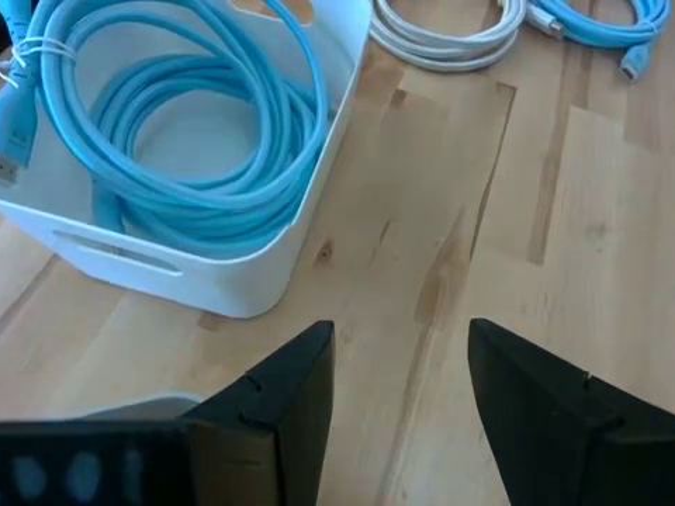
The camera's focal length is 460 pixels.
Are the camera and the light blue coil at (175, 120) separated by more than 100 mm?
yep
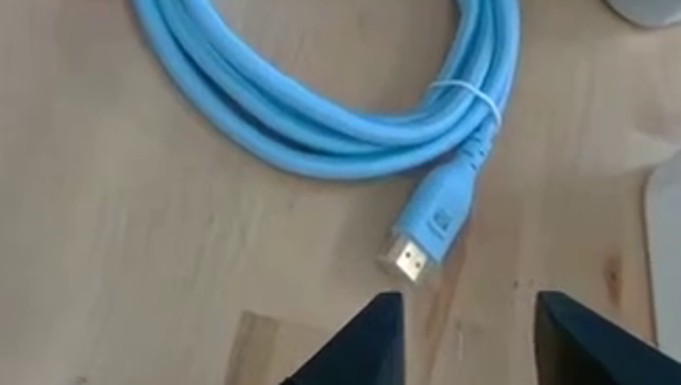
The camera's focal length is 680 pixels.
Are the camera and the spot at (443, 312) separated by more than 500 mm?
nope
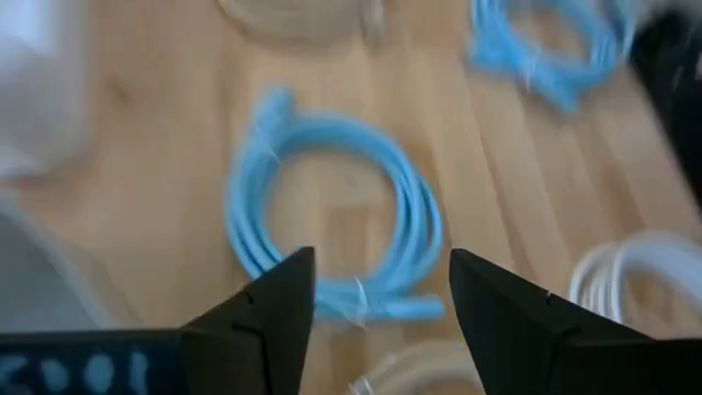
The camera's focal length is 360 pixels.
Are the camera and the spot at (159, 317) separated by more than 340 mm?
nope
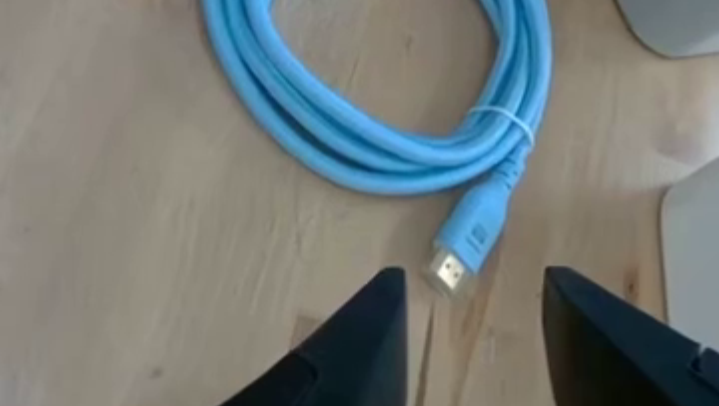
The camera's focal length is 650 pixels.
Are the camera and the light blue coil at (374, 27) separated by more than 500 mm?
nope
